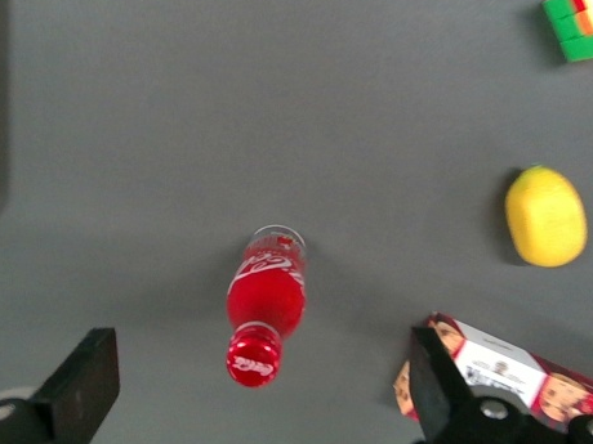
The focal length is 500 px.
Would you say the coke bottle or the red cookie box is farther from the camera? red cookie box
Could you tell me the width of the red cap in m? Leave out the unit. 0.027
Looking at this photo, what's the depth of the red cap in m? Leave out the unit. 0.260
